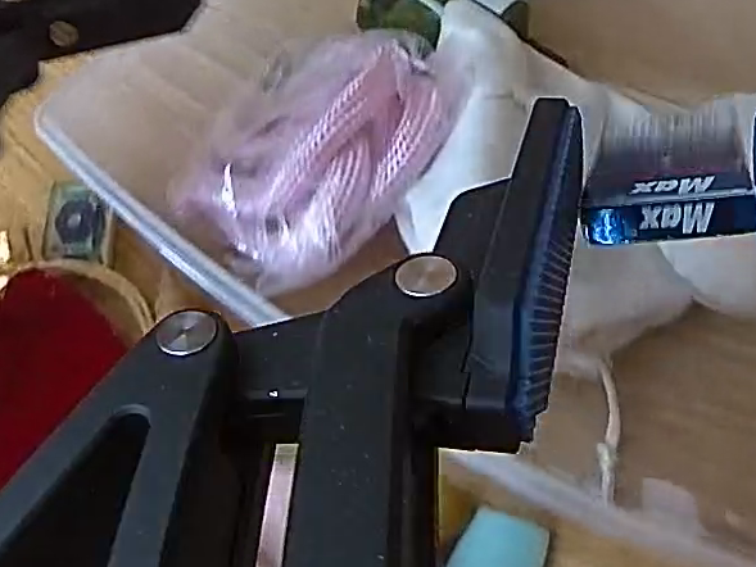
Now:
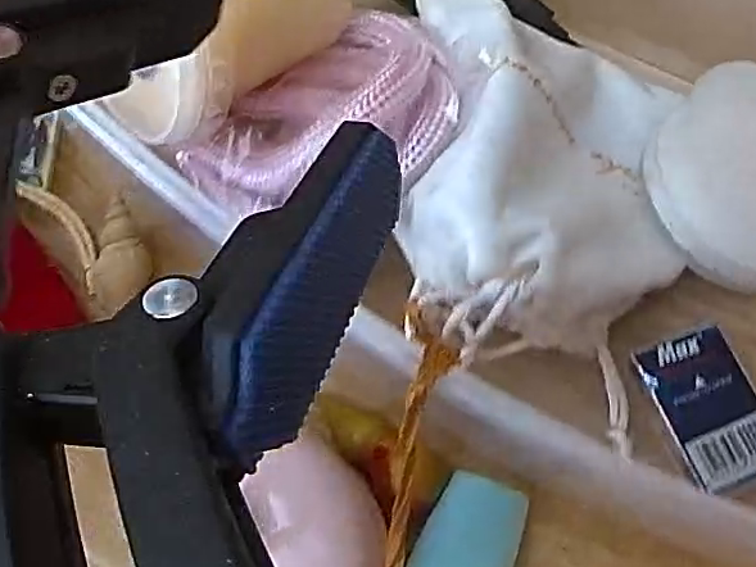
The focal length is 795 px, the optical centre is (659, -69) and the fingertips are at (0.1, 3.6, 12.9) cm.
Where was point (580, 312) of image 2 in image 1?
[580, 340]
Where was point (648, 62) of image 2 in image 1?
[661, 97]
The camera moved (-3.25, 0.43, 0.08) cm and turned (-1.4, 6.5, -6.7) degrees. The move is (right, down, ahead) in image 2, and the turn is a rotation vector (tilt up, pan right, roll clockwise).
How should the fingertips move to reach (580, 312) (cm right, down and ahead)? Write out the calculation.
In image 1: (580, 340)
Lens distortion: large, but it has little effect on this depth
Without the rotation = (580, 340) rotated by (1.4, -6.5, 6.7) degrees = (442, 307)
Shift in x = 442 - 580 = -138 px
Pixels from centre = 442 - 659 = -217 px
Depth = (focal length * move right - pixels from centre * move ahead) / shift = (795 * (-3.25) - (-217) * 0.08) / (-138) = (-2583.75 - (-17.36)) / (-138) = -2566.39 / (-138) = 18.6 cm
Right of the camera ≈ -2.0 cm
Down from the camera ≈ 9.7 cm
From the fingertips = (right, down, depth) - fingertips = (-2.0, 9.7, 18.6) - (0.1, 3.6, 12.9) = (-2.1, 6.1, 5.7) cm
Would closing now pinch that exact spot? no
